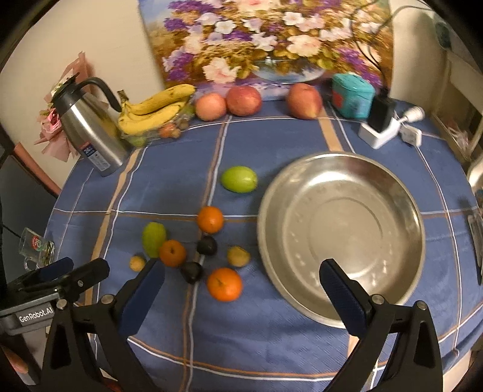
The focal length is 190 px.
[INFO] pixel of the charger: 378,127
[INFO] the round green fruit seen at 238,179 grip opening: 53 millimeters
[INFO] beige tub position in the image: No beige tub in view
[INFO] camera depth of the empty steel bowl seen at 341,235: 212 millimeters
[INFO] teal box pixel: 351,95
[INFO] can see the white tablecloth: N
